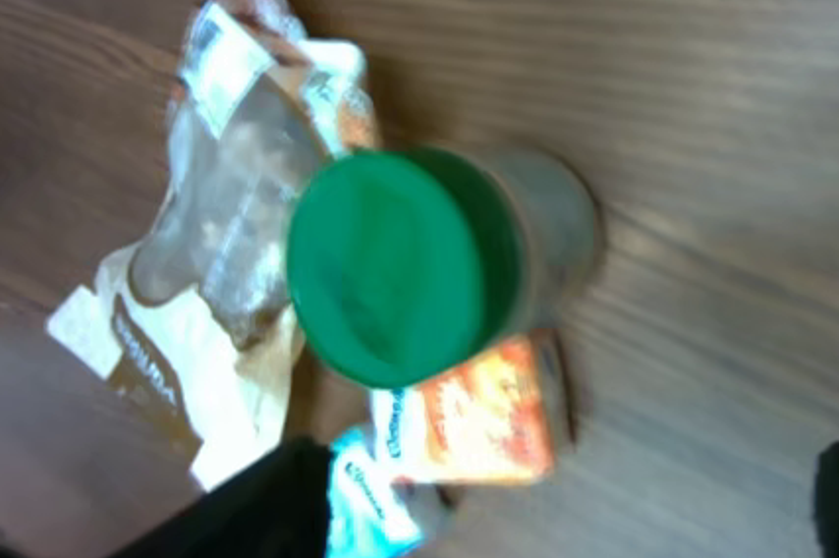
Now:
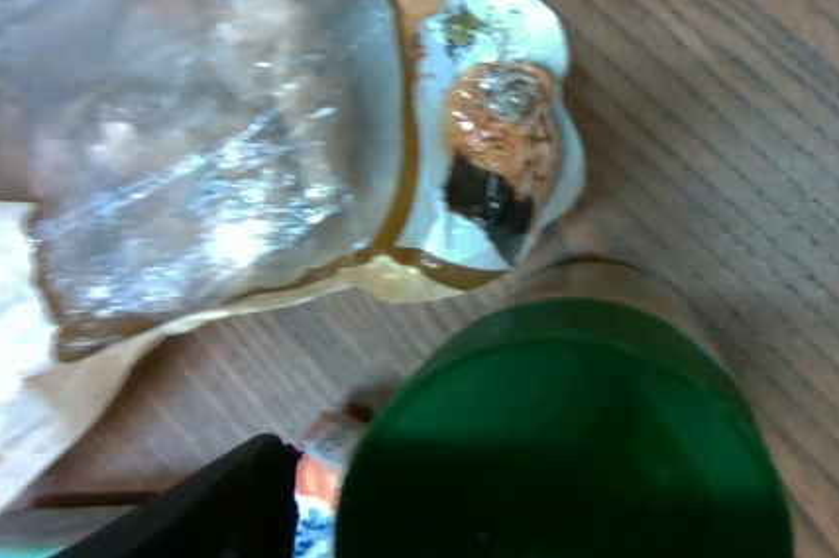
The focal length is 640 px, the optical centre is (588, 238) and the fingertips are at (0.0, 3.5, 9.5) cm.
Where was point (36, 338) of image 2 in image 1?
[228, 346]
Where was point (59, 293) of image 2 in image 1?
[224, 318]
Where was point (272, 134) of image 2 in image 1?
[269, 190]
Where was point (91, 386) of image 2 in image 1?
[274, 367]
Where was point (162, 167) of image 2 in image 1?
[231, 235]
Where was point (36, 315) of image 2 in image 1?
[221, 333]
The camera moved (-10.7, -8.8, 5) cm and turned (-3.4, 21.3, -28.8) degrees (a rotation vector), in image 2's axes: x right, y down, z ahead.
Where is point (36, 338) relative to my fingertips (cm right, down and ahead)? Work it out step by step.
In image 1: (228, 346)
Lens distortion: small
Without the rotation = (228, 346) rotated by (3.4, -21.3, 28.8) degrees = (-184, 10)
Shift in y = 10 - 338 = -328 px
Pixels from centre = 10 - 238 = -228 px
Depth = (focal length · move down - pixels from centre · move ahead) / shift = (640 · (-8.8) - (-228) · 5) / (-328) = (-5632 - (-1140)) / (-328) = -4492 / (-328) = 13.7 cm
Right of the camera ≈ -12.0 cm
Down from the camera ≈ 2.2 cm
Offset = (right, down, depth) - fingertips = (-12.0, 2.2, 13.7) - (0.0, 3.5, 9.5) = (-12.0, -1.3, 4.2) cm
If I closed now, would that point be between the fingertips? no
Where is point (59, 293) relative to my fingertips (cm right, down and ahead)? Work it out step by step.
In image 1: (224, 318)
Lens distortion: small
Without the rotation = (224, 318) rotated by (3.4, -21.3, 28.8) degrees = (-171, -26)
Shift in y = -26 - 293 = -319 px
Pixels from centre = -26 - 238 = -264 px
Depth = (focal length · move down - pixels from centre · move ahead) / shift = (640 · (-8.8) - (-264) · 5) / (-319) = (-5632 - (-1320)) / (-319) = -4312 / (-319) = 13.5 cm
Right of the camera = (x - centre x) · depth / focal length = (59 - 588) · 13.5 / 640 = -11.2 cm
Down from the camera = (y - centre y) · depth / focal length = (293 - 238) · 13.5 / 640 = 1.2 cm
Offset = (right, down, depth) - fingertips = (-11.2, 1.2, 13.5) - (0.0, 3.5, 9.5) = (-11.2, -2.3, 4.0) cm
If I closed now, would that point be between the fingertips? no
